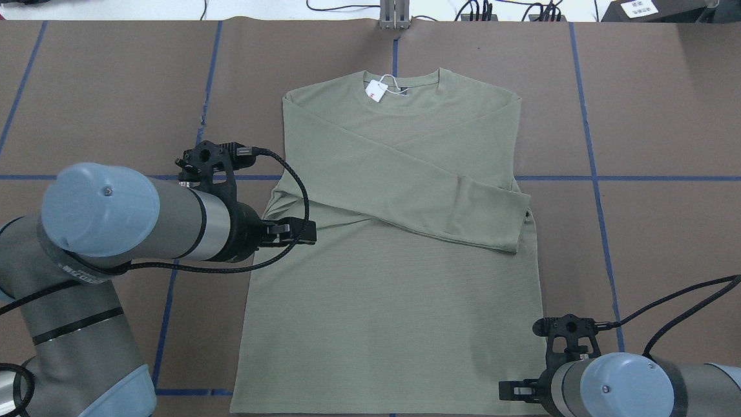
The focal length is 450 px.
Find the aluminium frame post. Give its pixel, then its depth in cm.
(394, 14), 99.1 cm
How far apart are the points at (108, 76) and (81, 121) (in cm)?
11.8
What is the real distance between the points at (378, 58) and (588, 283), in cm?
64.5
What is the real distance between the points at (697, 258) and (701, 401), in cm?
48.0
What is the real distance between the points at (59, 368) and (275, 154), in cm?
58.4
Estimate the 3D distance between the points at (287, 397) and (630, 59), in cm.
100.1
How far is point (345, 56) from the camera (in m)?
1.01
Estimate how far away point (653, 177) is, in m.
0.90
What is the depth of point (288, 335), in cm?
78.6
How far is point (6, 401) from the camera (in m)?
0.39
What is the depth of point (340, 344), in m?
0.78
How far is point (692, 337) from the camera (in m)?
0.79
